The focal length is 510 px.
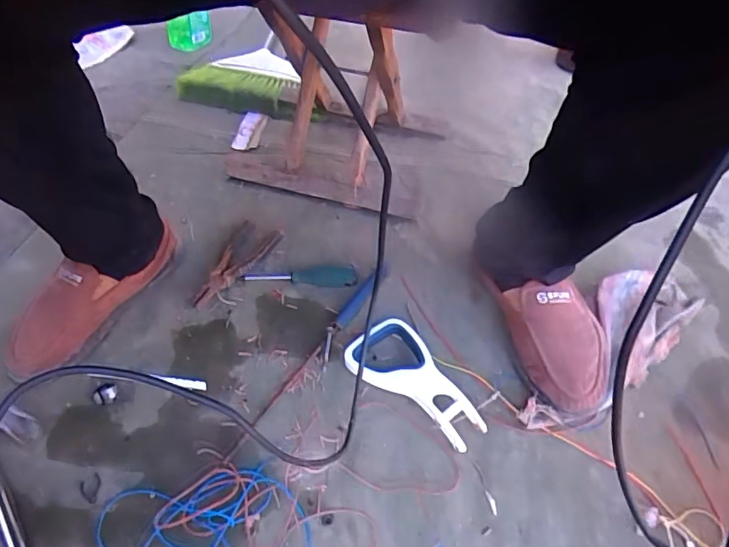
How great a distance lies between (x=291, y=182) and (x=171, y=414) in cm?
39.4

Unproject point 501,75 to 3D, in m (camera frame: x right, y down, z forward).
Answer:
(0.289, -0.424, 1.115)

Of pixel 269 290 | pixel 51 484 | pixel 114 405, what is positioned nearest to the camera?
pixel 51 484

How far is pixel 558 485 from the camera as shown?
50.7 centimetres

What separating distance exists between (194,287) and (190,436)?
7.69 inches

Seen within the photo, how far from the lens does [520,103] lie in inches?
40.80

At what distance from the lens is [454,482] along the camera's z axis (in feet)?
1.665

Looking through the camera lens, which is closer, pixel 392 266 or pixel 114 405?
pixel 114 405

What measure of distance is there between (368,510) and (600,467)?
0.768ft

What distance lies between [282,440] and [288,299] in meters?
0.188

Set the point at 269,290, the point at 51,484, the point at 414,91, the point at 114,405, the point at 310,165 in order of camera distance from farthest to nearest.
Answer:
the point at 414,91 → the point at 310,165 → the point at 269,290 → the point at 114,405 → the point at 51,484

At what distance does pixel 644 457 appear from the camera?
21.48 inches

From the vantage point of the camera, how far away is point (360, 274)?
2.230ft

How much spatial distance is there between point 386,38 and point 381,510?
1.957ft

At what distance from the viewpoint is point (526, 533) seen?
0.479m

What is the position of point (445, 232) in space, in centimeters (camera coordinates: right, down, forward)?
(11.5, -5.9, 74.7)

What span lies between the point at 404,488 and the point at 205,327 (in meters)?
0.290

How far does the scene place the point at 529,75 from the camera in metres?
1.099

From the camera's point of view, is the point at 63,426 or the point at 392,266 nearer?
the point at 63,426

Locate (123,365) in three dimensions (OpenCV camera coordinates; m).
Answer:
(-0.278, 0.106, 0.559)

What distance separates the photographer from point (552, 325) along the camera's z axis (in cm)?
58.3

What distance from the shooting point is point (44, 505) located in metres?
0.458

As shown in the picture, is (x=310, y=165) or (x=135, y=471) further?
(x=310, y=165)
